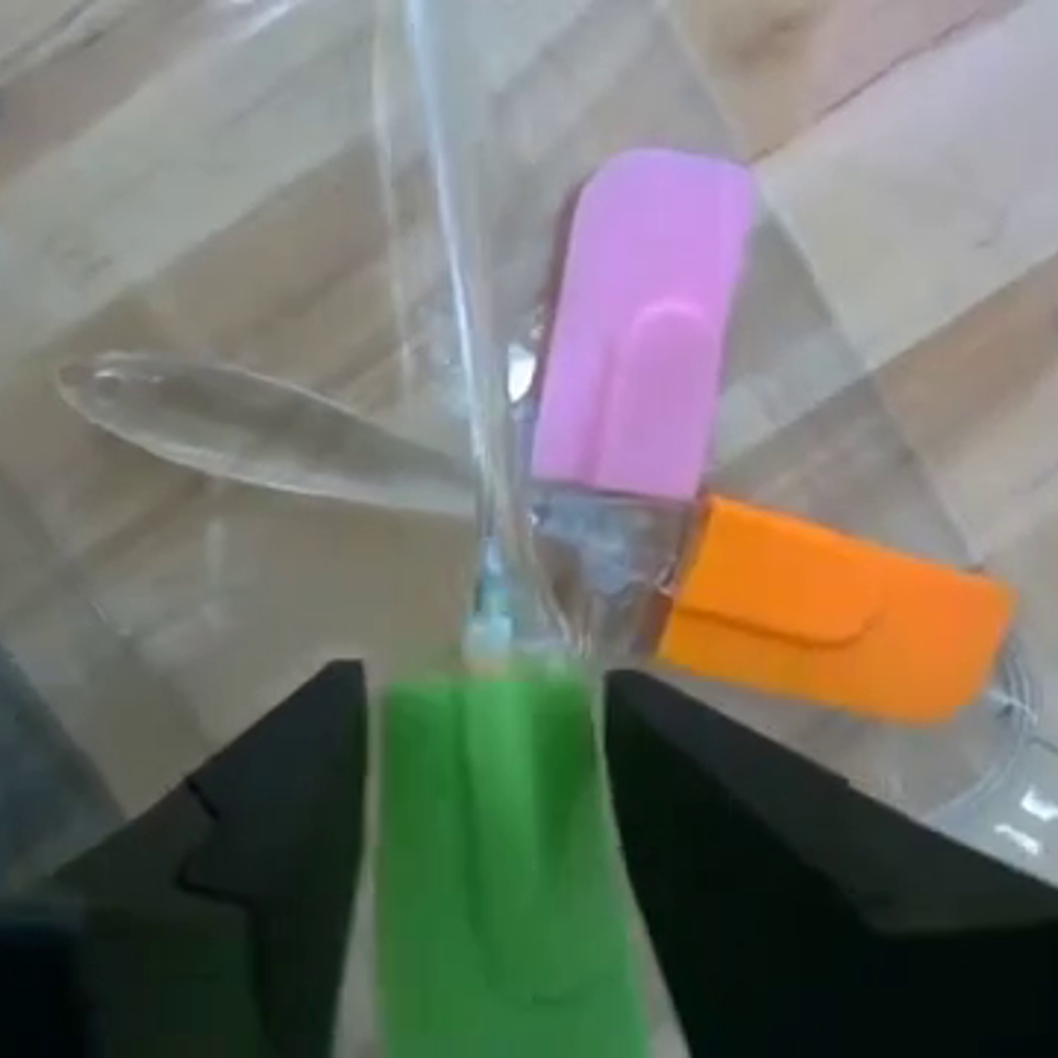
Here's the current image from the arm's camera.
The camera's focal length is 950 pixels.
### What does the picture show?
A black gripper is at a green spatula with a clear handle, with a pink and an orange spatula lying nearby above a wooden surface.

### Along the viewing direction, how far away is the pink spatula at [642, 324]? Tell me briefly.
Estimated at 17.1 cm.

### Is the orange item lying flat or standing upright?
It is lying flat.

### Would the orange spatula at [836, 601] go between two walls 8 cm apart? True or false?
true

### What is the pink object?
It is a spatula with a pink head.

